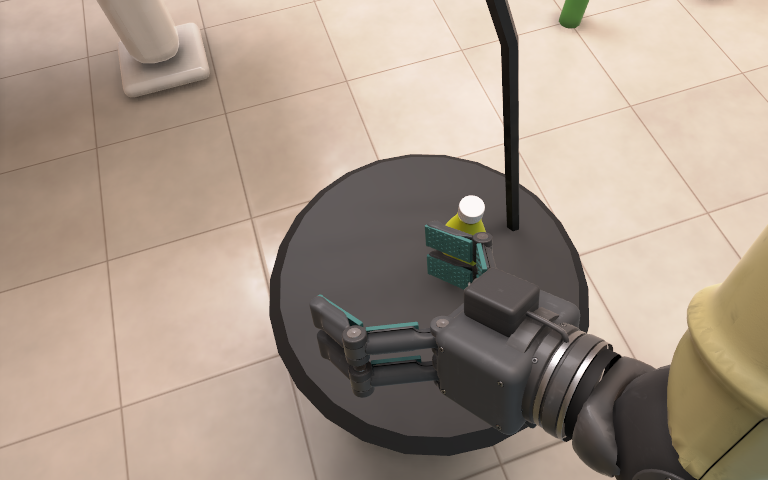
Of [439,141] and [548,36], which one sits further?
[548,36]

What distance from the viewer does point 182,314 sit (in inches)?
40.49

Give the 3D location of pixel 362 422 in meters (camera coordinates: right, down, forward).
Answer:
(-0.027, 0.228, 0.626)

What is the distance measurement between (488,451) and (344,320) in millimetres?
694

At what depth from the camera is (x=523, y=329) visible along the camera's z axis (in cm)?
29.3

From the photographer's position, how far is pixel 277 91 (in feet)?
4.23

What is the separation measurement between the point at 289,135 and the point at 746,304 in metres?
1.13

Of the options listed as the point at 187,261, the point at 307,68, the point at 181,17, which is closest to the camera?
the point at 187,261

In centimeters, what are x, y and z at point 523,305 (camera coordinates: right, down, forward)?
(8.1, 3.8, 29.0)

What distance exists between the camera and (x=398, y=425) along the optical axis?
622 mm

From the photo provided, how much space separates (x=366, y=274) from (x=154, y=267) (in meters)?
0.59

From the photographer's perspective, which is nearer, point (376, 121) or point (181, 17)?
point (376, 121)

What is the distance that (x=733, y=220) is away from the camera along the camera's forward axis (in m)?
1.09

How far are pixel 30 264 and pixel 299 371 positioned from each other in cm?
79.2

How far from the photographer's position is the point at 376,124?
4.052 feet

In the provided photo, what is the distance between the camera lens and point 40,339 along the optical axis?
1.01 metres

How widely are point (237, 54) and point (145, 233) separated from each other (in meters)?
0.56

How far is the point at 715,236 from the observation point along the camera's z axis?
107.8 cm

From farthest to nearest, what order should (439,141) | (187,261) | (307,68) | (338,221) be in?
1. (307,68)
2. (439,141)
3. (187,261)
4. (338,221)

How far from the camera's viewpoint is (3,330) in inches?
40.24

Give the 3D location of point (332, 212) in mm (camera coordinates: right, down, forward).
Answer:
(-78, -42, 759)

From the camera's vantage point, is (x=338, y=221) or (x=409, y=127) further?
(x=409, y=127)

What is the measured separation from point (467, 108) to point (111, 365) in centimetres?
97.7
